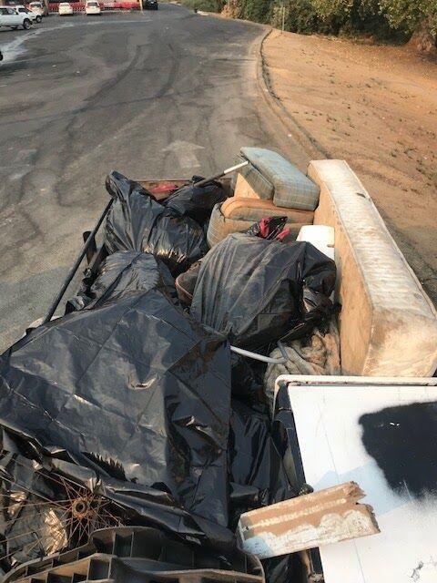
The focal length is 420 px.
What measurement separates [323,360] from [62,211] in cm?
432

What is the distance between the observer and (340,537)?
129 centimetres

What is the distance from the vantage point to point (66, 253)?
4574 millimetres

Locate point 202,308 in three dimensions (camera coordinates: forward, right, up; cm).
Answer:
(248, -9, -10)

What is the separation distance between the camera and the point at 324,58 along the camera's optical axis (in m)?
16.1

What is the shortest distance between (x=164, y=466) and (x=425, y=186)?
629 cm

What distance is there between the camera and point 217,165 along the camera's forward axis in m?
6.75

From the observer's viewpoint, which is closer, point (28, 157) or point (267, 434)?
point (267, 434)

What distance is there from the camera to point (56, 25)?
25.2 meters

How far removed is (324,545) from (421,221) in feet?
15.6

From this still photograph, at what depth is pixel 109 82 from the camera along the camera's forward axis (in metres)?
11.7

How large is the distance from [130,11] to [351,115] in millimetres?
33134

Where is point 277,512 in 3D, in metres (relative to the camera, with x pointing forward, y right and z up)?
(1.40, 0.19, -0.73)

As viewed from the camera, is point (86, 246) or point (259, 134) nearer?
point (86, 246)

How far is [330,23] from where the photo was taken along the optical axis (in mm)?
23734

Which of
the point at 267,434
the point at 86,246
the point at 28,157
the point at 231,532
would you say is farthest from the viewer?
the point at 28,157

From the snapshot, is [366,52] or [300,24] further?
[300,24]

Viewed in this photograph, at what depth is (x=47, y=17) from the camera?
31.8m

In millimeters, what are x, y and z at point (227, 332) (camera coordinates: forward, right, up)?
(2236, 46, -214)

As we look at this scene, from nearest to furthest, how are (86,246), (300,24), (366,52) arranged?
(86,246) < (366,52) < (300,24)

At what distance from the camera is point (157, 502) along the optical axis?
1.34 m

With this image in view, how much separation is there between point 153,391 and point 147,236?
2027 mm

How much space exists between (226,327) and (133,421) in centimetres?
89
